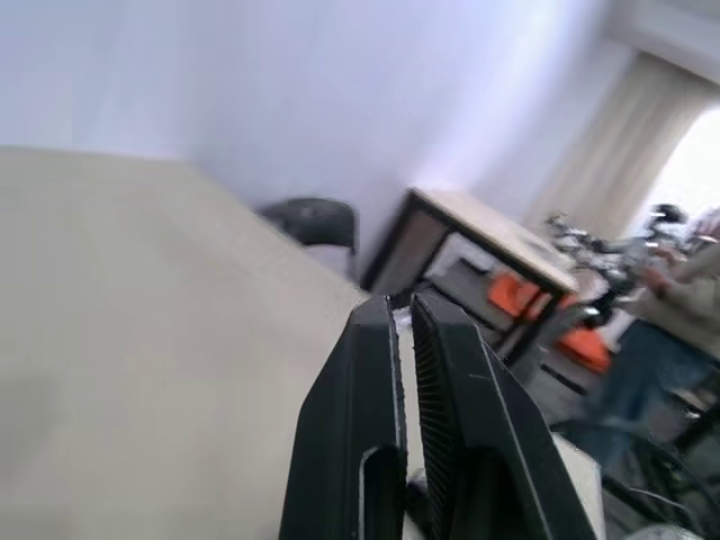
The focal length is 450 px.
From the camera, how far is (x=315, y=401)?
6.8cm

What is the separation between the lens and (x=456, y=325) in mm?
79

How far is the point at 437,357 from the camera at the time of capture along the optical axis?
0.239 ft

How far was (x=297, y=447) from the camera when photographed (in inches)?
2.45

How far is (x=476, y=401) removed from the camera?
6.4 centimetres

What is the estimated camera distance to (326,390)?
0.224 ft
